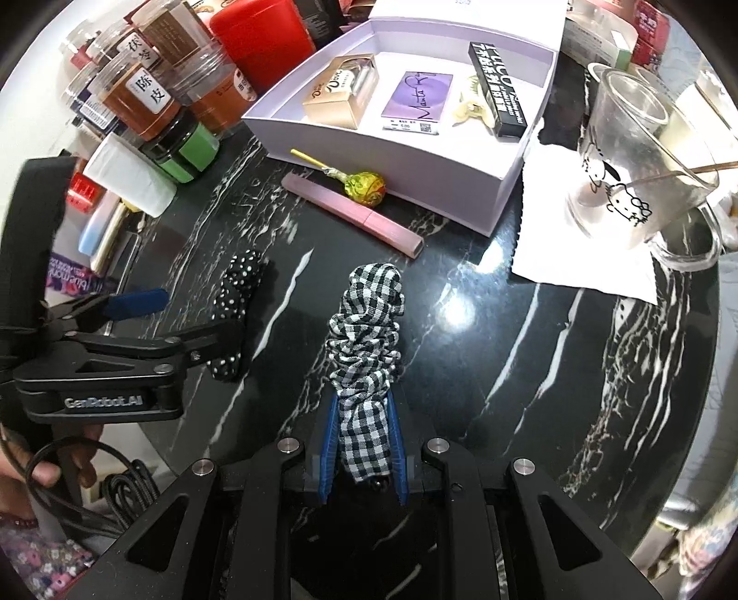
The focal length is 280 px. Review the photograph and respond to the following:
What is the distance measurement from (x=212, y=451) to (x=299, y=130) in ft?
0.853

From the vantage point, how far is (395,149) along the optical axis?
0.146 meters

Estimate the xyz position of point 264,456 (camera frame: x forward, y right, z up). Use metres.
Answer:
(0.069, -0.027, -0.039)

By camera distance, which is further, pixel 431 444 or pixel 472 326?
pixel 472 326

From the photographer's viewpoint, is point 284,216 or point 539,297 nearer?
point 539,297

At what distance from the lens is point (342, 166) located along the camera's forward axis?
19.7 centimetres

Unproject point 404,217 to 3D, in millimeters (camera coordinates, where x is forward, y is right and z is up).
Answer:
(192, 29, 69)

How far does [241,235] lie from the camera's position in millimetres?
229

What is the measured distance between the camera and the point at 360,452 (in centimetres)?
9.8

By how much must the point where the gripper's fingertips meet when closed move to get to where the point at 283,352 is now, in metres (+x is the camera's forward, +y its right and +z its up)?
(0.063, -0.056, 0.010)

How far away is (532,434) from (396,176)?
186mm

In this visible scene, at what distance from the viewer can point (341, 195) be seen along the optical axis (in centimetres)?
19.4

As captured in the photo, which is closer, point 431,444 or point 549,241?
point 431,444

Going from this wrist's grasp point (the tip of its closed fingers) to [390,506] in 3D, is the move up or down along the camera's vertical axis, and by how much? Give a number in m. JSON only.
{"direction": "down", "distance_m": 0.084}

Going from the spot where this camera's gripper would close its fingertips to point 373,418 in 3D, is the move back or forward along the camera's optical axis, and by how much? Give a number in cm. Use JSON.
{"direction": "back", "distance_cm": 2.9}

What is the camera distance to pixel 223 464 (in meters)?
0.184

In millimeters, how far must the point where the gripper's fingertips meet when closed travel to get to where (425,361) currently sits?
53

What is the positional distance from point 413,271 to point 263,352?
0.119m

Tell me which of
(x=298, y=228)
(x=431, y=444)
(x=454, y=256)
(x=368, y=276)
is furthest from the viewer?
(x=298, y=228)

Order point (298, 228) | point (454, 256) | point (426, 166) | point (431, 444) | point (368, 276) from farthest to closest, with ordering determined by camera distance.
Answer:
point (298, 228) > point (454, 256) > point (426, 166) > point (368, 276) > point (431, 444)

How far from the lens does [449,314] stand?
16.9 centimetres

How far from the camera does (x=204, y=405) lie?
20.0cm

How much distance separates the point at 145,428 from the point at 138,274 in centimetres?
18.3

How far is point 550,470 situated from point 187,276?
33.6cm

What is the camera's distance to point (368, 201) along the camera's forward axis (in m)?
0.184

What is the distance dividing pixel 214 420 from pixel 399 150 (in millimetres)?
235

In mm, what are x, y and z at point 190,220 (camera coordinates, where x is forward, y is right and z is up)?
(257, -188, 102)
